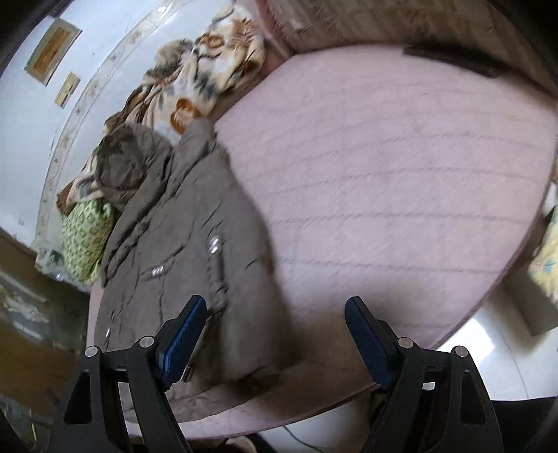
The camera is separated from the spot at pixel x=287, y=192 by 20.1 cm.
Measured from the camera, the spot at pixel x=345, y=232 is 14.5 cm away.
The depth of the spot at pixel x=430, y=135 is 12.5 cm.
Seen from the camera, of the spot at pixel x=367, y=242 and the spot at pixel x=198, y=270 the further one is the spot at pixel x=198, y=270.
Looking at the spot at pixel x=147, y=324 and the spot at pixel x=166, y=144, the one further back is the spot at pixel x=166, y=144.
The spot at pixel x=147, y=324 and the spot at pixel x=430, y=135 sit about 33.8 cm from each other.
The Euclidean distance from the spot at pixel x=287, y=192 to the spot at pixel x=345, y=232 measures 7.9 cm.
